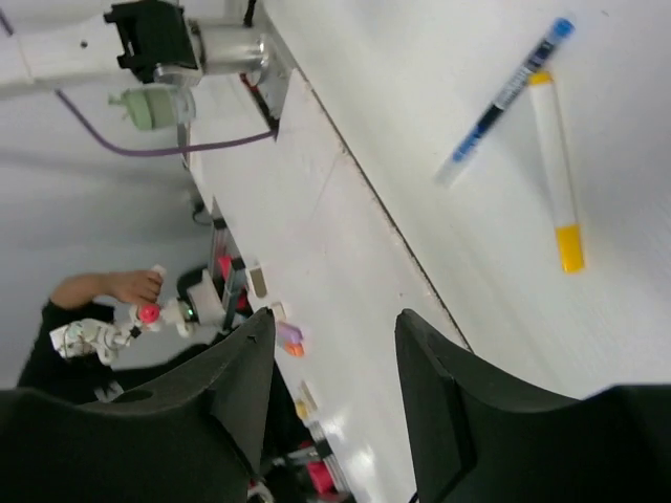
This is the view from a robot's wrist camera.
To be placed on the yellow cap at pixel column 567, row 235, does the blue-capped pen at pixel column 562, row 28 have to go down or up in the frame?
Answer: down
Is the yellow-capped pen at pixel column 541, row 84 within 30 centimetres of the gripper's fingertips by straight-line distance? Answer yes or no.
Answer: yes
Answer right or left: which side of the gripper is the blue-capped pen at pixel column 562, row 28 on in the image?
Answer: right
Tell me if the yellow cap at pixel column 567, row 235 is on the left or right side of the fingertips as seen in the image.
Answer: right
